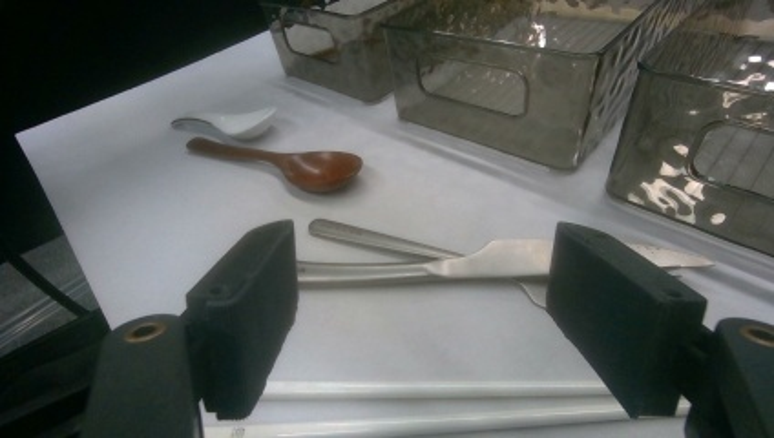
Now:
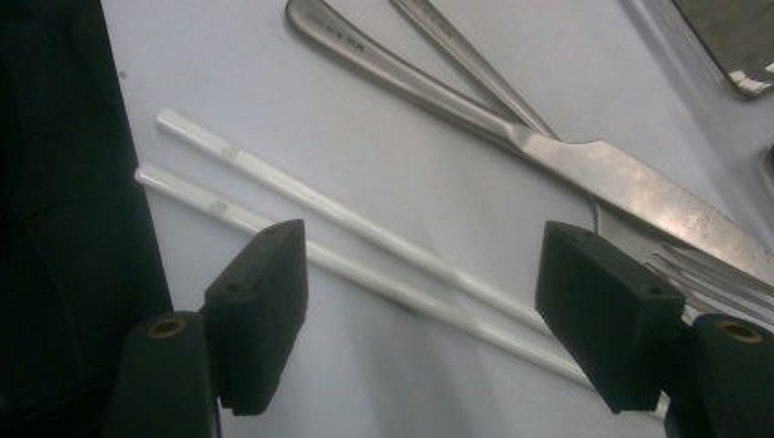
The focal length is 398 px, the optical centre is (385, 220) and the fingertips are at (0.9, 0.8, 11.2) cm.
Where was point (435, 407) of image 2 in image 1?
out of view
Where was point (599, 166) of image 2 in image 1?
[501, 257]
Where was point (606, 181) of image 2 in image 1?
[512, 263]
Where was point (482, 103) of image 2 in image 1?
[400, 261]
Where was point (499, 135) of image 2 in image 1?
[422, 275]
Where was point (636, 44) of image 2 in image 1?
[484, 178]
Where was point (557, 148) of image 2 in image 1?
[466, 261]
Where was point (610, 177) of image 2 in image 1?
[513, 259]
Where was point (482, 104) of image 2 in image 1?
[401, 262]
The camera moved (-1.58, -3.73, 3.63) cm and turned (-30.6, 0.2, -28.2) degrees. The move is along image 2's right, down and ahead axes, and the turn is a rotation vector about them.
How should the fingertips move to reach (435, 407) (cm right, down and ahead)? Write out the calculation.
Same point in image 1: out of view, so can't triangulate
Depth ~ 13.4 cm
Right of the camera = (x - centre x) * depth / focal length = (435 - 385) * 13.4 / 398 = 1.7 cm
Down from the camera = (y - centre y) * depth / focal length = (407 - 220) * 13.4 / 398 = 6.3 cm
Offset = (right, down, depth) - fingertips = (1.7, 6.3, 13.4) - (0.9, 0.8, 11.2) = (0.8, 5.5, 2.2) cm
If I closed now, would that point be between the fingertips? no
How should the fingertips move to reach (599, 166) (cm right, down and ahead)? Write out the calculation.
Same point in image 1: (501, 257)
Lens distortion: small
Without the rotation = (501, 257) rotated by (30.6, -0.2, 28.2) degrees = (527, 99)
Disparity in x = 527 - 599 = -72 px
Pixels from centre = 527 - 385 = 142 px
Depth = (focal length * move right - pixels from centre * move ahead) / disparity = (398 * (-1.58) - 142 * 3.63) / (-72) = (-628.84 - 515.46) / (-72) = -1144.3 / (-72) = 15.9 cm
Right of the camera = (x - centre x) * depth / focal length = (599 - 385) * 15.9 / 398 = 8.5 cm
Down from the camera = (y - centre y) * depth / focal length = (166 - 220) * 15.9 / 398 = -2.2 cm
Offset = (right, down, depth) - fingertips = (8.5, -2.2, 15.9) - (0.9, 0.8, 11.2) = (7.6, -3.0, 4.7) cm
If I closed now, would that point be between the fingertips? no
